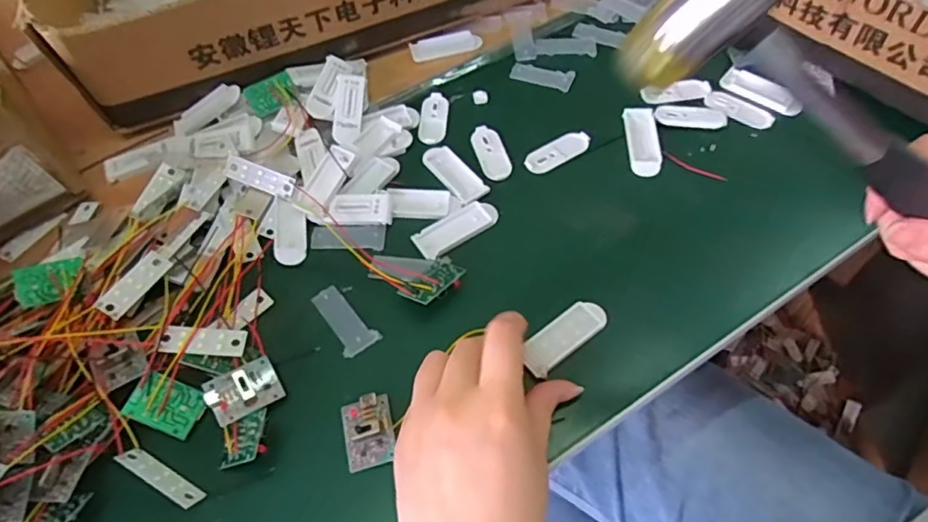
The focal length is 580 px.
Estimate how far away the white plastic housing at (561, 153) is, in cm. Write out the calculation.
Endpoints: (527, 169), (589, 136)
Actual size: about 5.0 cm
Size in pixels = sqrt((589 - 527)^2 + (169 - 136)^2) = 70 px
Distance from the camera = focal length * actual size / size in pixels = 580 * 5.0 / 70 = 41.4 cm
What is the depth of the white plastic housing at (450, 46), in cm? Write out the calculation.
Endpoints: (410, 55), (482, 39)
Actual size: about 5.9 cm
Size in pixels = sqrt((482 - 410)^2 + (55 - 39)^2) = 74 px
Distance from the camera = focal length * actual size / size in pixels = 580 * 5.9 / 74 = 46.2 cm
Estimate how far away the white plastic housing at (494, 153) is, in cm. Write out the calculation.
Endpoints: (479, 125), (502, 180)
Actual size: about 4.2 cm
Size in pixels = sqrt((502 - 479)^2 + (180 - 125)^2) = 60 px
Distance from the camera = focal length * actual size / size in pixels = 580 * 4.2 / 60 = 40.6 cm
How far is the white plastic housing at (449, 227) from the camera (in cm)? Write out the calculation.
Endpoints: (419, 251), (495, 207)
Actual size: about 5.7 cm
Size in pixels = sqrt((495 - 419)^2 + (251 - 207)^2) = 88 px
Distance from the camera = focal length * actual size / size in pixels = 580 * 5.7 / 88 = 37.6 cm
